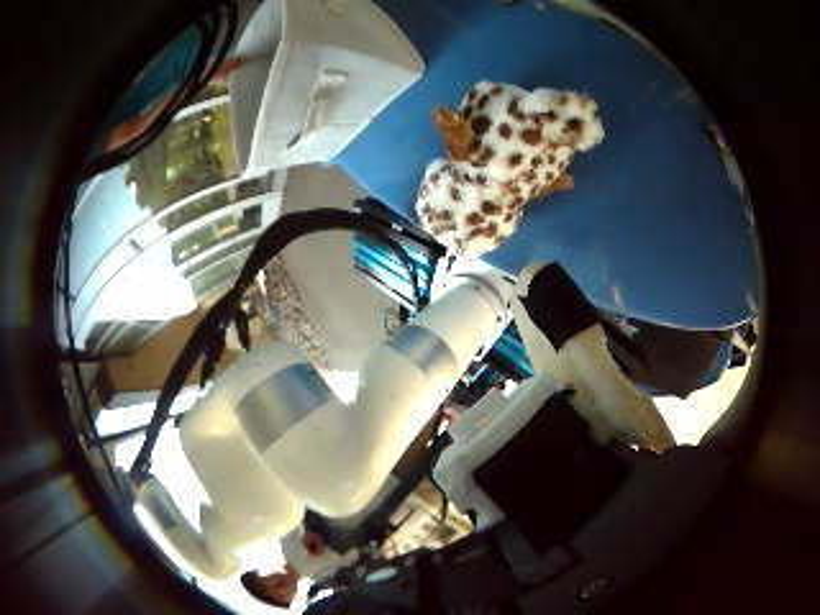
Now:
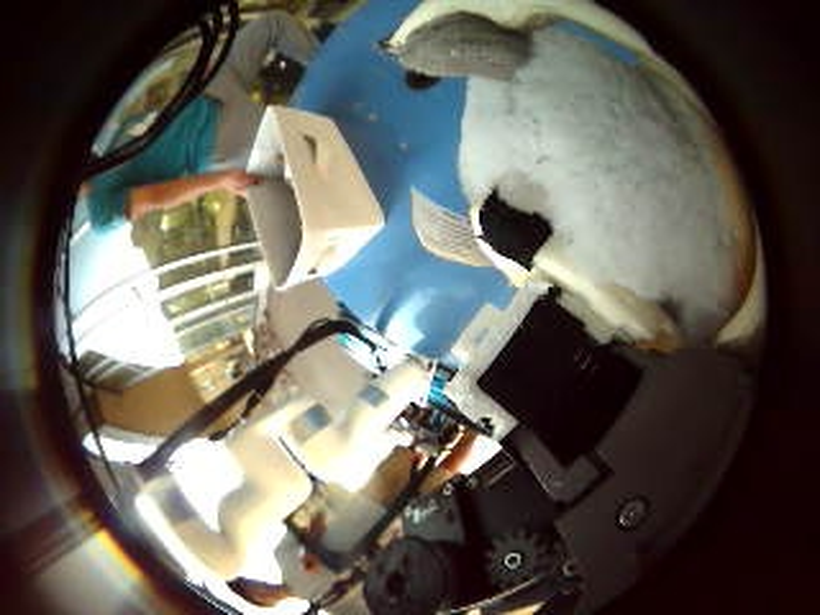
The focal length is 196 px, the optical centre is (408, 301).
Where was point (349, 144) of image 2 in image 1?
out of view
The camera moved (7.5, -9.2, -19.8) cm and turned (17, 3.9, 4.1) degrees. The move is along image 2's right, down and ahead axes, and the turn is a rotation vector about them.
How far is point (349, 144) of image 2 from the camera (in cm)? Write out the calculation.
Match in image 1: out of view, so can't triangulate
Estimated depth ≈ 33.3 cm
